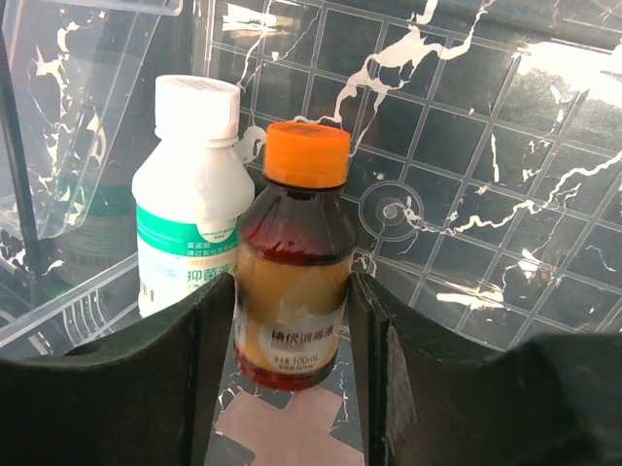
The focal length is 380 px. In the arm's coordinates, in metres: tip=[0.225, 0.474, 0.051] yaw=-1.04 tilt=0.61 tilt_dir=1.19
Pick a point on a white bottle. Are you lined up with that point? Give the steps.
White bottle: at (192, 188)
Where the gripper would land, going straight down: (291, 279)
Error right in the image ≈ -0.031 m
Error up in the image ≈ 0.037 m
Image right, in the arm's axes = (cos(yaw), sin(yaw)) = (cos(-1.04), sin(-1.04)) = (0.506, -0.862)
Image up, in the arm's axes = (-sin(yaw), cos(yaw)) = (0.862, 0.506)
Move = error right * image right + error up * image up = -0.031 * (0.506, -0.862) + 0.037 * (0.862, 0.506) = (0.016, 0.045) m
New position = tip + move = (0.225, 0.474) + (0.016, 0.045) = (0.241, 0.519) m
Length of the move = sqrt(0.016^2 + 0.045^2) = 0.048 m
Lined up (within 0.02 m)? 0.048 >= 0.02, so no
